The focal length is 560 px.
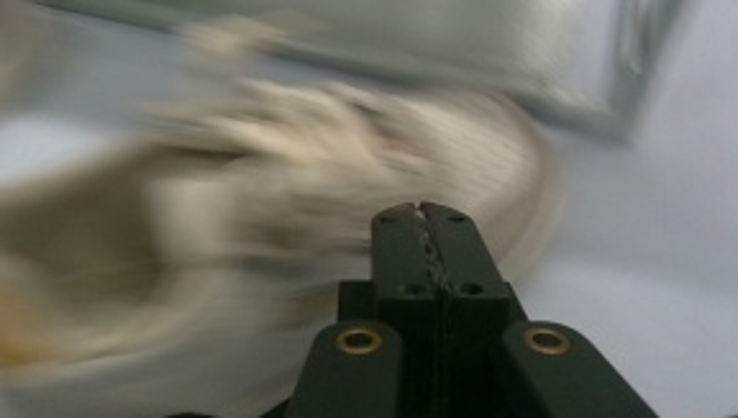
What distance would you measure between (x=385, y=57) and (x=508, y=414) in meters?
0.190

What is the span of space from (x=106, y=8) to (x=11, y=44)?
0.186 feet

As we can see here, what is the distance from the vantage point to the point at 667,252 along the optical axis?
0.179 meters

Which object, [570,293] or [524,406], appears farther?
[570,293]

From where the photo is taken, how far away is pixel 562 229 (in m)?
0.184

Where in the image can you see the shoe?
[252, 247]

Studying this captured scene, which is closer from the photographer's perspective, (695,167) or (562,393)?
(562,393)

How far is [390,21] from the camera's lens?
0.848ft

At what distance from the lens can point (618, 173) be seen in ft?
0.656

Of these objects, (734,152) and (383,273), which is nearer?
(383,273)

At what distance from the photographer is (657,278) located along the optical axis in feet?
0.565

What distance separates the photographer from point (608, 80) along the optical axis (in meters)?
0.230

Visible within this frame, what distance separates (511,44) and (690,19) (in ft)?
0.300

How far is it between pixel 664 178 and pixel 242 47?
17.9cm

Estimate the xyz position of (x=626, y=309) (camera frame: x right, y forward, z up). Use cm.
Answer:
(7.7, 16.6, -3.0)

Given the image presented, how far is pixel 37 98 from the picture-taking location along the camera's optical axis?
8.91 inches

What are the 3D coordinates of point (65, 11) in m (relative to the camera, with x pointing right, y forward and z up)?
(-0.145, 0.266, 0.094)

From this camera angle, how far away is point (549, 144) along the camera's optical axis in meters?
0.209
